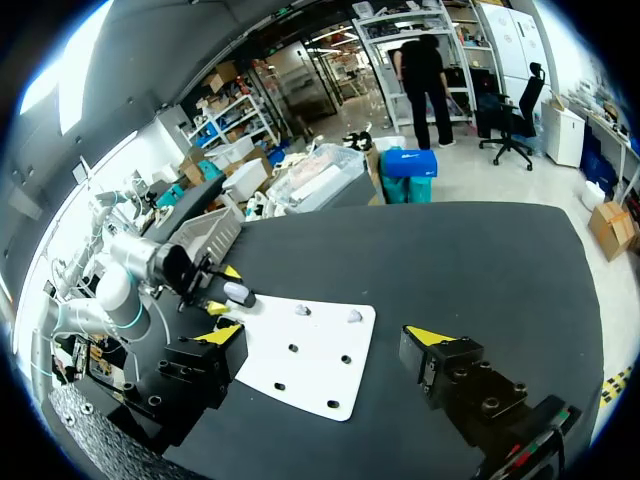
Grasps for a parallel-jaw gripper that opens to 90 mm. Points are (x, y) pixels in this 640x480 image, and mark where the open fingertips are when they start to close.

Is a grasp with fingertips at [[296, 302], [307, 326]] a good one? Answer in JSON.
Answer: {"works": true}

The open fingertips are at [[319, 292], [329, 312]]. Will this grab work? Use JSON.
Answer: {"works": false, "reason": "misses"}

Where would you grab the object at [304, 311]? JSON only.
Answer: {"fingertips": [[301, 299], [307, 326]]}

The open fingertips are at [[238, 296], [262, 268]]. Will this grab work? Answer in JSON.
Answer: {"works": false, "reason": "finger_hits_object"}

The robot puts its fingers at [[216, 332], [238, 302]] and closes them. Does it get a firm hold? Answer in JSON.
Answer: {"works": false, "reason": "finger_hits_object"}

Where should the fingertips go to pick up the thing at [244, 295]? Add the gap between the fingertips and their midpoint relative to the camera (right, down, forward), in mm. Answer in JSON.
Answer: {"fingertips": [[236, 308], [247, 285]], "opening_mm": 48, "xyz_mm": [-147, 82, 349]}

